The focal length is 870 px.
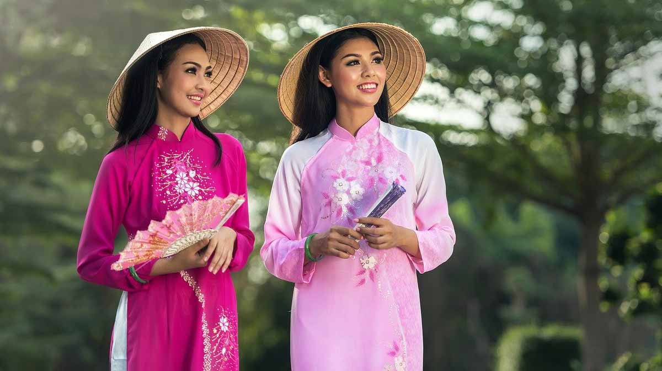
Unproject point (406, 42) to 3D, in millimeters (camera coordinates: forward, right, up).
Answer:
(3225, 280, 530)

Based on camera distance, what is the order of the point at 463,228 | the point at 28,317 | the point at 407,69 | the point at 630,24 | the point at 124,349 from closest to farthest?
1. the point at 124,349
2. the point at 407,69
3. the point at 630,24
4. the point at 28,317
5. the point at 463,228

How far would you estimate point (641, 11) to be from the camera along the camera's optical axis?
9125 mm

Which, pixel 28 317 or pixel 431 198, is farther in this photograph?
pixel 28 317

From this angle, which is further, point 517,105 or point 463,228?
point 463,228

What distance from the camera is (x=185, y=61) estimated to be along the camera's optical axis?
3.00 meters

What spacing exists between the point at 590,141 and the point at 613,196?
3.05ft

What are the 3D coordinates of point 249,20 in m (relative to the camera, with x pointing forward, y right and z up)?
(10.46, -0.99, 1.99)

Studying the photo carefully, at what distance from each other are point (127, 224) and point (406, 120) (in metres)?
7.02

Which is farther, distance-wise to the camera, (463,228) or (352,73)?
(463,228)

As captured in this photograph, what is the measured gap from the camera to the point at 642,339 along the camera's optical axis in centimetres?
1912

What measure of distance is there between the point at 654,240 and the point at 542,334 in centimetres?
416

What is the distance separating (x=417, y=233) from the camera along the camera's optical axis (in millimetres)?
2848

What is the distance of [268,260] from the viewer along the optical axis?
117 inches

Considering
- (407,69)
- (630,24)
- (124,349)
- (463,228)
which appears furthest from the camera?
(463,228)

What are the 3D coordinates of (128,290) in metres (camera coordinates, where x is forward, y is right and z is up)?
(2.81, -0.66, -0.34)

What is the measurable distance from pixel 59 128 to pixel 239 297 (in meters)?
6.62

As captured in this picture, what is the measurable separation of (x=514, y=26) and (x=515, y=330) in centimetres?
479

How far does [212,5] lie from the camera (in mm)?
9977

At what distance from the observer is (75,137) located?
10.8m

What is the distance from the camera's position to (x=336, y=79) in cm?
309

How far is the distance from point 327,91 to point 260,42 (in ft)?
23.5

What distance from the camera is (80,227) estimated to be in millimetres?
10500
